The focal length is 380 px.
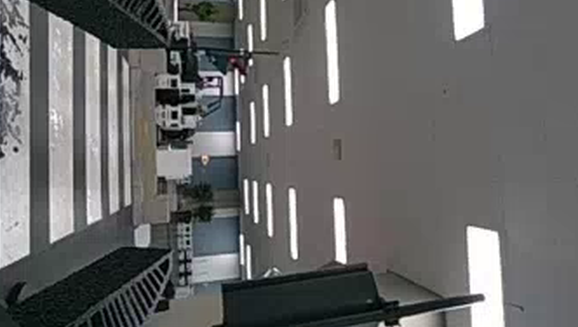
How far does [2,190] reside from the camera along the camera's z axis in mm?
2250

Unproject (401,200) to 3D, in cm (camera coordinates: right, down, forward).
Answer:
(94.2, 31.3, 313.5)

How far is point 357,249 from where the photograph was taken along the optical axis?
404.2 centimetres

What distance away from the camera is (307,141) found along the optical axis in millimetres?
5813

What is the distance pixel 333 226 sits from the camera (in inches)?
189.42

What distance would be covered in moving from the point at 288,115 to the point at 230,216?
8722 mm

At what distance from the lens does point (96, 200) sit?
13.614 ft

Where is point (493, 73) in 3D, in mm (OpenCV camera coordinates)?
(1158, -507, 2048)

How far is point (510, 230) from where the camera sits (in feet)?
6.550

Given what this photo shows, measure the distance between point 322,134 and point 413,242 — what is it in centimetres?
237.5

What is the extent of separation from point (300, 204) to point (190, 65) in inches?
216.58

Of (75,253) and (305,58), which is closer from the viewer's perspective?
(75,253)

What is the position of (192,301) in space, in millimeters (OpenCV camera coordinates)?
(-720, 1038, 2928)

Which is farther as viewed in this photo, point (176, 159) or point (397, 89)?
point (176, 159)

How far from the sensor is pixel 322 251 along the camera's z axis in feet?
17.061

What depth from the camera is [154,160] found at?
24.334ft

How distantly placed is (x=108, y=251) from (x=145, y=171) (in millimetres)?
2502

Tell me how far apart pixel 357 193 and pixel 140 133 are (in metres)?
4.443

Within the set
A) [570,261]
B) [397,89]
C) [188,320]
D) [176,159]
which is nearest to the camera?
[570,261]

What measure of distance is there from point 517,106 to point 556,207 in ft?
1.785

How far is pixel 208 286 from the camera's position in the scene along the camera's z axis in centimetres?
1463.9

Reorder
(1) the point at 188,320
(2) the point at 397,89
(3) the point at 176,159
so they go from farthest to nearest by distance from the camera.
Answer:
(3) the point at 176,159, (2) the point at 397,89, (1) the point at 188,320

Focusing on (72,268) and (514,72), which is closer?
(514,72)
